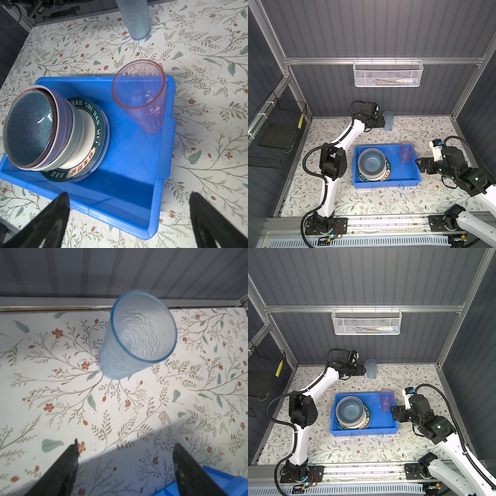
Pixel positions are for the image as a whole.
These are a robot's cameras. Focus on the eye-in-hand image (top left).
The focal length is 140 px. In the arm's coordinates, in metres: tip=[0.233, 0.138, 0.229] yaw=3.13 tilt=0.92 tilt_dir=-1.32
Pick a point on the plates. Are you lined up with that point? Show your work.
Plates: pixel (99, 132)
Spot straight below the gripper: (155, 192)
Gap right in the picture ≈ -0.127 m
Gap up in the picture ≈ 0.113 m
Picture right, in the arm's axes = (cos(yaw), sin(yaw)) = (cos(3.13), sin(3.13)) = (-1.000, 0.012)
Picture up, in the arm's axes = (-sin(yaw), cos(yaw)) = (-0.012, -1.000)
Move = gap right * picture right + gap up * picture up = -0.127 * (-1.000, 0.012) + 0.113 * (-0.012, -1.000) = (0.126, -0.115) m
Target = tip + move = (0.233, 0.138) + (0.126, -0.115) = (0.359, 0.023) m
Length of the move = sqrt(0.126^2 + (-0.115)^2) = 0.171 m
Lined up (within 0.02 m)? 0.171 >= 0.02, so no
